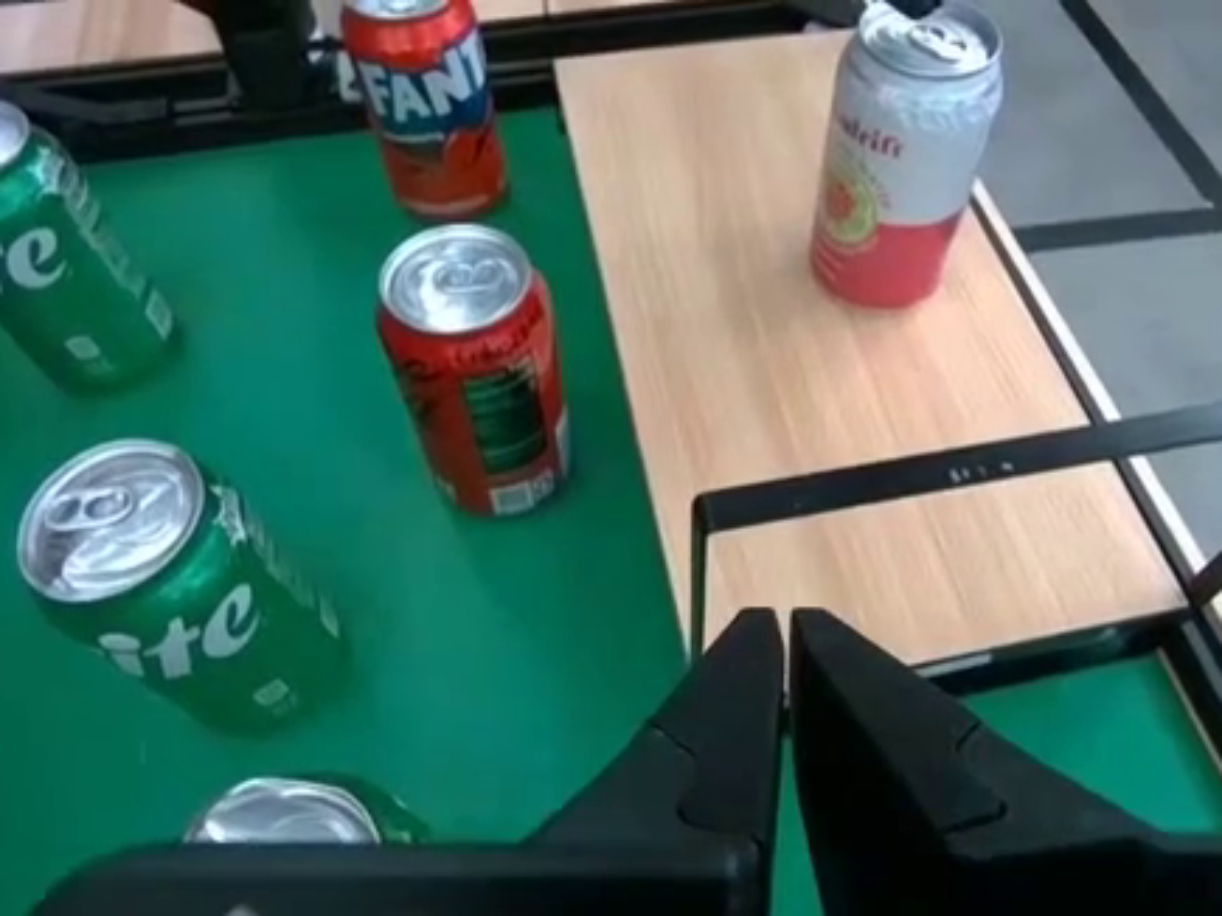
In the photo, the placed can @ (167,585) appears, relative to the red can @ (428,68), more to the left.
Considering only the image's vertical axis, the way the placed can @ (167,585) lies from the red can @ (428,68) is down.
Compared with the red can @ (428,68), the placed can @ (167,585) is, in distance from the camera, closer.
